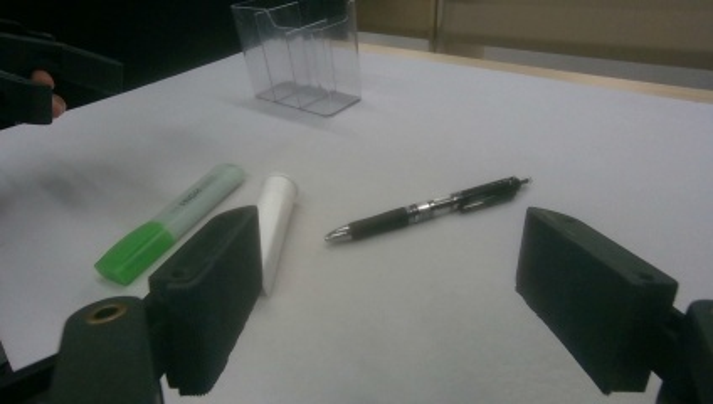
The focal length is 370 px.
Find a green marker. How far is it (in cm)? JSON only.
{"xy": [140, 248], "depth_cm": 22.3}
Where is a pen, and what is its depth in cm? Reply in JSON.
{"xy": [481, 197], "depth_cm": 24.6}
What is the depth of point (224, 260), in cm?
7.7
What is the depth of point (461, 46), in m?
1.758
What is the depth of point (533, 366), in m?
0.160
